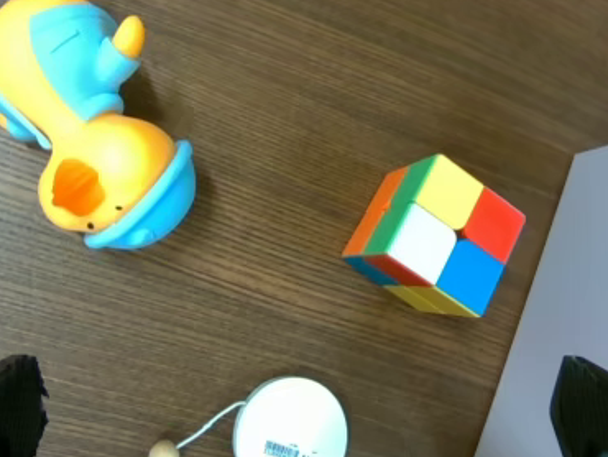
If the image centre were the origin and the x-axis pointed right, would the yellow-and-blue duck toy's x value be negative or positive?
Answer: Negative.
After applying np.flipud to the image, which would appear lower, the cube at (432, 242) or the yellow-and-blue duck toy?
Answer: The yellow-and-blue duck toy.
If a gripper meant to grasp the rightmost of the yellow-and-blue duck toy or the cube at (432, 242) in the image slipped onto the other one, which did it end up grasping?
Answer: The yellow-and-blue duck toy.
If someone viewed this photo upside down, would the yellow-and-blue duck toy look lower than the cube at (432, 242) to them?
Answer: Yes.
